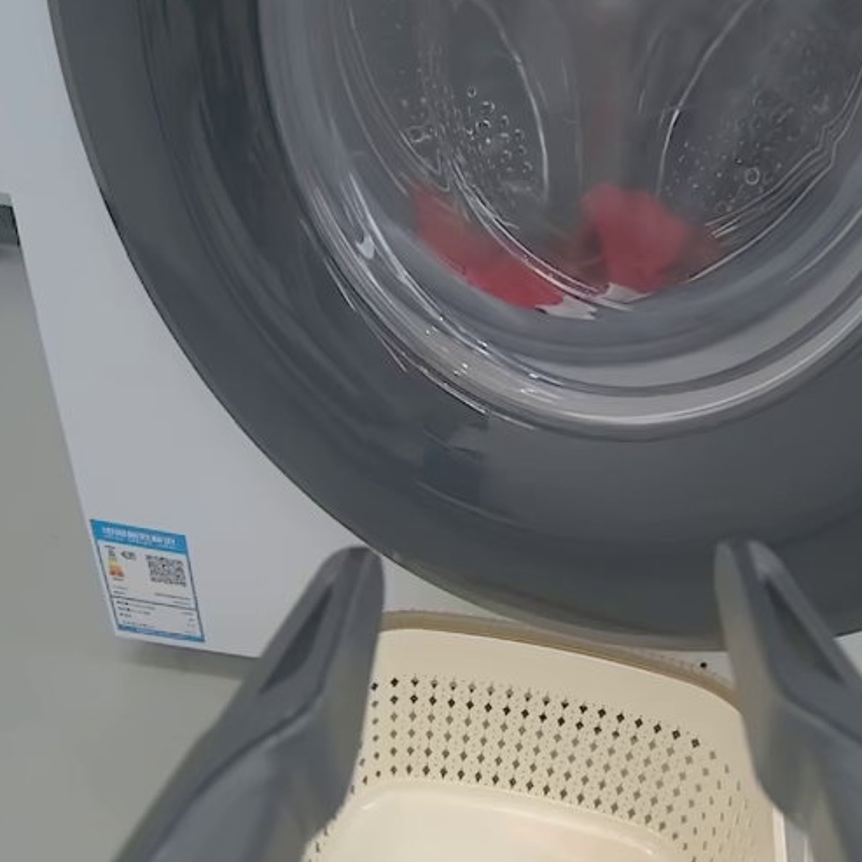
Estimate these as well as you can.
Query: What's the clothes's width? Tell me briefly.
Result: Approximately 5.1 cm.
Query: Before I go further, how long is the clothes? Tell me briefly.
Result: Best guess, 7.3 cm.
